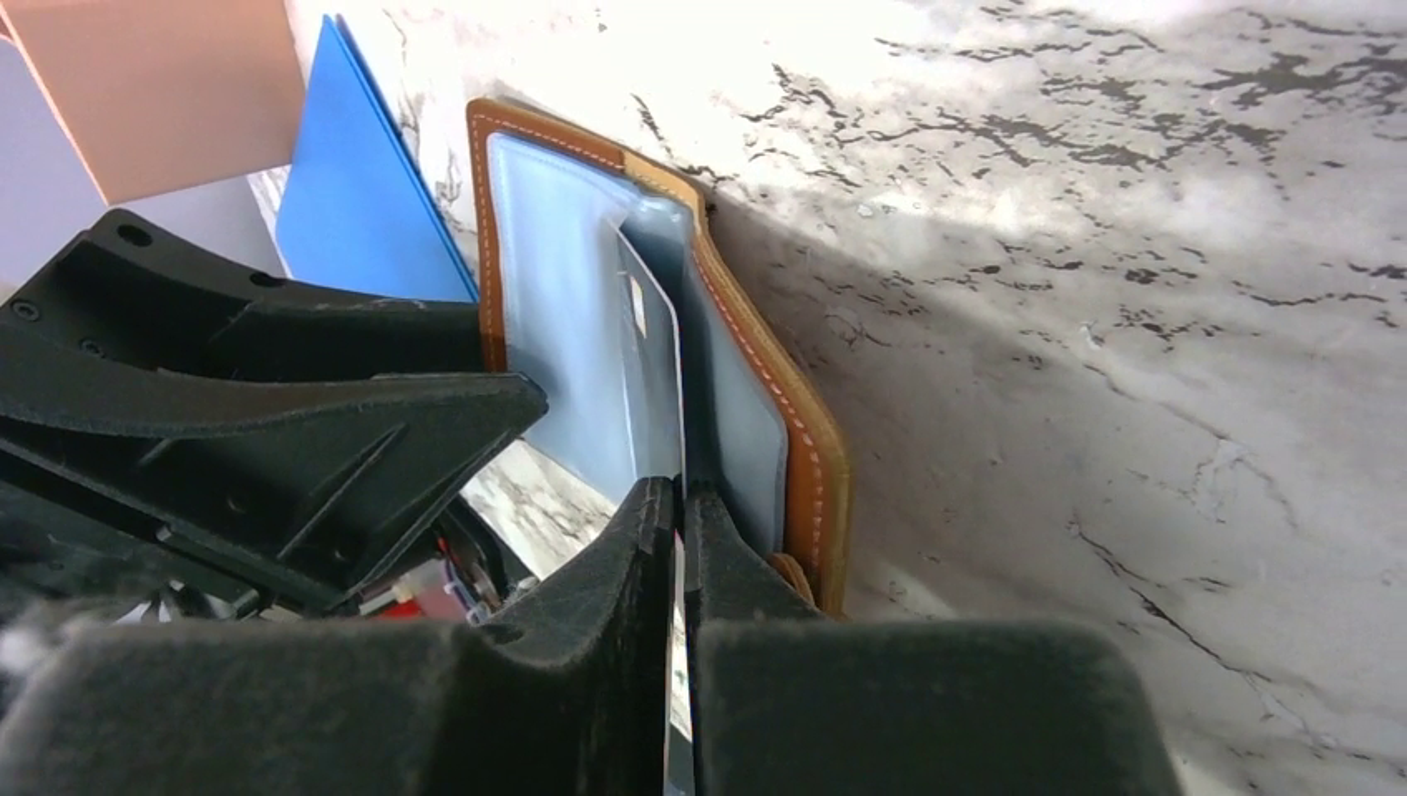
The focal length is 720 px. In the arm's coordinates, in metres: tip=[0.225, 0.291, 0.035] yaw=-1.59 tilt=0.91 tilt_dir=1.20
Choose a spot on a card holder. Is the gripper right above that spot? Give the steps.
Card holder: at (618, 314)
Going straight down, the gripper lands at: (762, 448)
Error right in the picture: about -0.041 m
Error up in the picture: about 0.020 m
Picture right, in the arm's axes = (cos(yaw), sin(yaw)) = (cos(-1.59), sin(-1.59)) = (-0.019, -1.000)
Picture up, in the arm's axes = (-sin(yaw), cos(yaw)) = (1.000, -0.019)
Move = error right * picture right + error up * picture up = -0.041 * (-0.019, -1.000) + 0.020 * (1.000, -0.019) = (0.021, 0.041) m
Goal = tip + move = (0.225, 0.291) + (0.021, 0.041) = (0.246, 0.332) m
Length of the move = sqrt(0.021^2 + 0.041^2) = 0.046 m
Lined up (within 0.02 m)? 0.046 >= 0.02, so no
